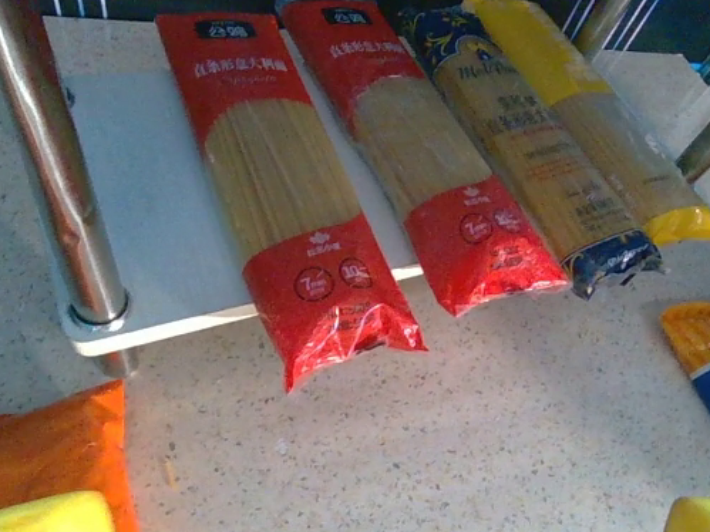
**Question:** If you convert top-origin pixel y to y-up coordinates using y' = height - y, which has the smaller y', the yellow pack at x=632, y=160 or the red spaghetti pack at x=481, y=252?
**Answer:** the red spaghetti pack

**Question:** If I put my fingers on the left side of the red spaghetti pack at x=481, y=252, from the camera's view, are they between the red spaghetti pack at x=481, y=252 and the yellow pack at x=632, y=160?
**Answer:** no

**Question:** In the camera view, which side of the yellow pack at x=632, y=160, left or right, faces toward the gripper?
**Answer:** left

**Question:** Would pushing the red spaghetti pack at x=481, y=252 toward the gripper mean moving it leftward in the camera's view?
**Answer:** yes

